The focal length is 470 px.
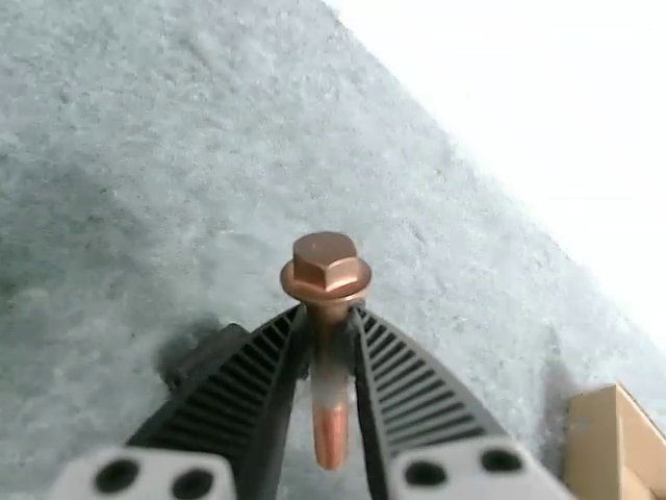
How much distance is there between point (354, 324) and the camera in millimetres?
114

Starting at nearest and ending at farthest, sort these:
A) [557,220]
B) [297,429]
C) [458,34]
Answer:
[297,429]
[458,34]
[557,220]

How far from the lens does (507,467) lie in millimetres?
76

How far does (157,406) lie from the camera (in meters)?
0.17

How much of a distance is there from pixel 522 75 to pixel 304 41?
0.19 metres

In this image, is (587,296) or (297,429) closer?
(297,429)

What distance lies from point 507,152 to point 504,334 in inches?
7.40

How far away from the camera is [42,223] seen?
0.17 meters

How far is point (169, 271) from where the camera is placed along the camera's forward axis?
191mm

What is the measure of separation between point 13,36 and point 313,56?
0.659ft

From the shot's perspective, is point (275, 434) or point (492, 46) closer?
point (275, 434)

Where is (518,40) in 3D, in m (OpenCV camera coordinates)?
(0.150, -0.169, 0.380)

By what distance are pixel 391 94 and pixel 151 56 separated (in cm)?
22.1

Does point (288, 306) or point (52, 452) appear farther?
point (288, 306)

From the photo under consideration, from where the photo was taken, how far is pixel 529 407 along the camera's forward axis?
0.33 m

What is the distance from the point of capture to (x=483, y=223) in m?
0.41

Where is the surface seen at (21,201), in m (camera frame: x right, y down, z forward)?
(-0.110, -0.017, 0.166)

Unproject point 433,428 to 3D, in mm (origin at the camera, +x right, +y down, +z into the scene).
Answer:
(18, 32, 86)

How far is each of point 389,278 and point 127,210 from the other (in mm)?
156

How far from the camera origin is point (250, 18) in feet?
1.02

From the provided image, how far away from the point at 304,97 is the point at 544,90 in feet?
0.72

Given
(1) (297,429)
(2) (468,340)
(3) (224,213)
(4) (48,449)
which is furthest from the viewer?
(2) (468,340)

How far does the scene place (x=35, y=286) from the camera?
157 millimetres
